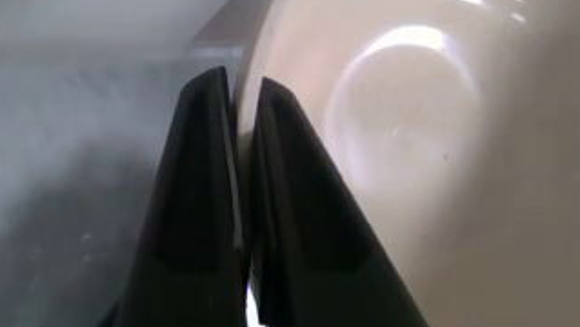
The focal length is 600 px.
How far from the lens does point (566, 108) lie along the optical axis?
0.185 m

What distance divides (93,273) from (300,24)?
2.203ft

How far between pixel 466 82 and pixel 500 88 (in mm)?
11

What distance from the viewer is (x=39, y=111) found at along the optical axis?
0.712 m

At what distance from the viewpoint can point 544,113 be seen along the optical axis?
18.6 centimetres

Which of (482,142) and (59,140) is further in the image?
(59,140)

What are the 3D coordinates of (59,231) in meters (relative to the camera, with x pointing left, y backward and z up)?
(0.291, -0.718, -0.087)

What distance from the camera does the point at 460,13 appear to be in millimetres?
173

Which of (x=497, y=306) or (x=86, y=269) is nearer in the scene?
(x=497, y=306)

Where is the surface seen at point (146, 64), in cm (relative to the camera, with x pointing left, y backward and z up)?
(19.6, -78.2, 13.5)

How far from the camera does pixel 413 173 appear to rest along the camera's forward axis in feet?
0.587

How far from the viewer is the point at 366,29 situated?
0.162 meters

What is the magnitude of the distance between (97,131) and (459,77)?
64.0 cm

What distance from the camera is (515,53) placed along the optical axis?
7.12 inches

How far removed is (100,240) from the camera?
0.741 metres

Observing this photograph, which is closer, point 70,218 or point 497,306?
point 497,306

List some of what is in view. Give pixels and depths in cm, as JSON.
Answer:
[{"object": "large cream bowl", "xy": [522, 97], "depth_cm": 18.5}]

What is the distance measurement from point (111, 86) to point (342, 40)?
0.653m
